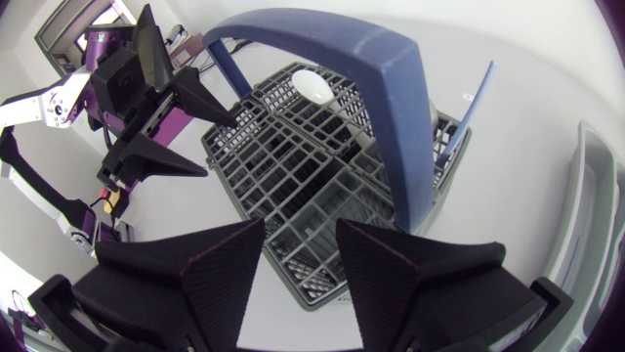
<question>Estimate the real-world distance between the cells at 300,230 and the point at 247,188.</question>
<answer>5.9 cm.</answer>
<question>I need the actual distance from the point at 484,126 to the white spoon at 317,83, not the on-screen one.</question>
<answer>24.1 cm.</answer>
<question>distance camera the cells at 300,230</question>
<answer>12.5 cm.</answer>
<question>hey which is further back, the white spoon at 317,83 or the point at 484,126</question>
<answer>The point at 484,126.</answer>
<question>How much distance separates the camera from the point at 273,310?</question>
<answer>20.9 cm.</answer>
